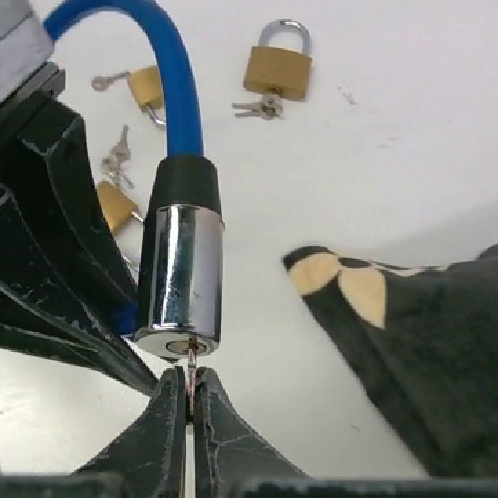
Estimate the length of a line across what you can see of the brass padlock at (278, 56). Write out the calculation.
Real size: about 6.5 cm
Endpoints: (251, 51), (310, 63)
Size in pixels = sqrt((310 - 251)^2 + (63 - 51)^2) = 60 px
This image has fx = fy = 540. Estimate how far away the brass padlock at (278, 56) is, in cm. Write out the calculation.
Distance from the camera = focal length * real size / size in pixels = 540 * 6.5 / 60 = 58.5 cm
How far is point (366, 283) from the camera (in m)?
0.45
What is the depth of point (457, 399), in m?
0.39
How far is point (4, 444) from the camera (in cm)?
46.6
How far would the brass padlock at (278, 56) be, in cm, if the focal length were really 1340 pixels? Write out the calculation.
Distance from the camera = focal length * real size / size in pixels = 1340 * 6.5 / 60 = 145.2 cm
